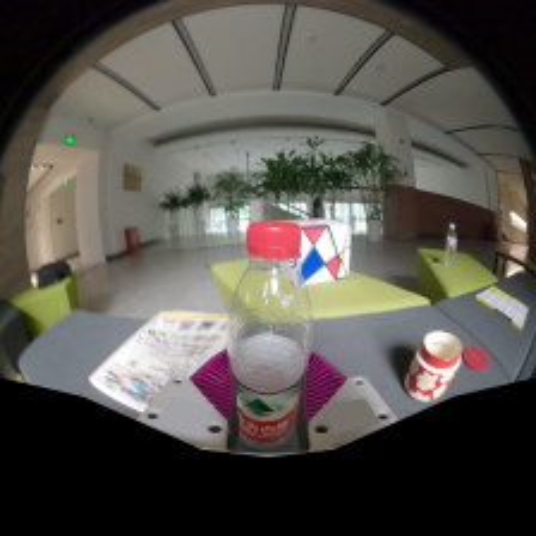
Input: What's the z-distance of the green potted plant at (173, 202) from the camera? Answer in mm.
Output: 5475
